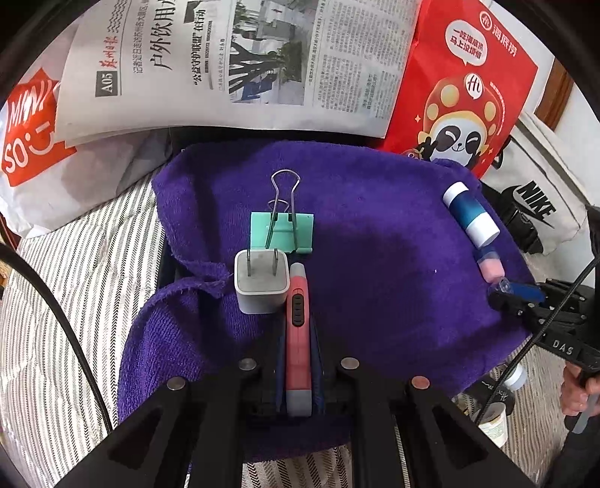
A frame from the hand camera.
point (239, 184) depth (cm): 17
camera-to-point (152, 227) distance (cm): 16
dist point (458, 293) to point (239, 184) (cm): 20
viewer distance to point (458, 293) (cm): 16
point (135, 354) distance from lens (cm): 7
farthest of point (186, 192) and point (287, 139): point (287, 139)
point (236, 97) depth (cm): 13
